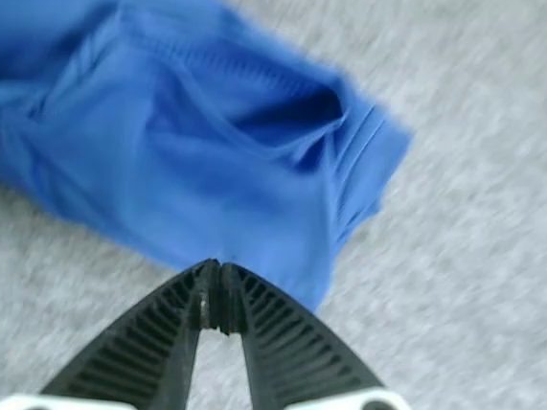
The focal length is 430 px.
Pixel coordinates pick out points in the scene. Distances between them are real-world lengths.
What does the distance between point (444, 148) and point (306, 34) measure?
9.4 cm

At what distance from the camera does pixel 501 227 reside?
23.4 centimetres

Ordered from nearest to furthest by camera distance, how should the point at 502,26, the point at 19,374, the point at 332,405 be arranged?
the point at 332,405, the point at 19,374, the point at 502,26

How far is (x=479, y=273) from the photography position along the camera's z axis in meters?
0.227

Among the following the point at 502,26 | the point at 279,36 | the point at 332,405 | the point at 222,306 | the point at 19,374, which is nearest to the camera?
the point at 332,405

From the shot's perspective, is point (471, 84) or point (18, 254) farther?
point (471, 84)

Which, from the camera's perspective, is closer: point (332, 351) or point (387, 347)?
point (332, 351)

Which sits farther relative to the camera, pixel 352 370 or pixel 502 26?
pixel 502 26

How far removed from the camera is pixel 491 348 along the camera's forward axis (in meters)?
0.226

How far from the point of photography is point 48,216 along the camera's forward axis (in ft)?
0.558

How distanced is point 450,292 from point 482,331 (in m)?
0.028

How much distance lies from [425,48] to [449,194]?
0.079 m

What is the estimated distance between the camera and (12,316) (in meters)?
0.165

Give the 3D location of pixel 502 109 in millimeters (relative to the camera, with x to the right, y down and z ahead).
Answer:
(128, -53, 240)

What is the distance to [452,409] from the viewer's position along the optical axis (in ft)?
0.710

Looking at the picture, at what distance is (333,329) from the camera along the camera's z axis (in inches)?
7.95

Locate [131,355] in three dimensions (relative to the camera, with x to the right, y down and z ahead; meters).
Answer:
(-0.029, 0.030, 0.088)

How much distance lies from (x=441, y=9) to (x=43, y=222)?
224mm

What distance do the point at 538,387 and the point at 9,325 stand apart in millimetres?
257

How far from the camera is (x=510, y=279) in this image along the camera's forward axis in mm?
233

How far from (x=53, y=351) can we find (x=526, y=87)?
0.272 meters

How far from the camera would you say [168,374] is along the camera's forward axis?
0.085 metres

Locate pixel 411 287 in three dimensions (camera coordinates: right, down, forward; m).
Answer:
(0.068, 0.041, 0.215)
